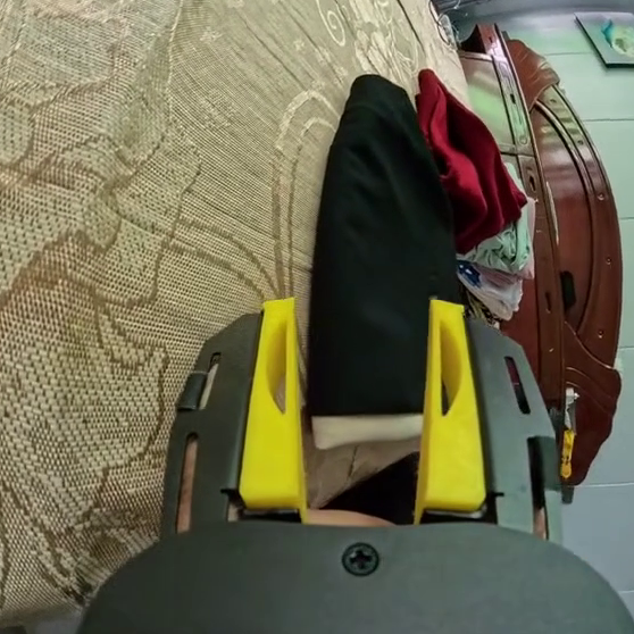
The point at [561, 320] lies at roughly nine hundred seventy-three millimetres from the camera.
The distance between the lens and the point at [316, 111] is two hundred thirty-nine millimetres.
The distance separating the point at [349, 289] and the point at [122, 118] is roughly one hundred fifty-five millimetres.
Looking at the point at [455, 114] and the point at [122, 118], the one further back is the point at [455, 114].
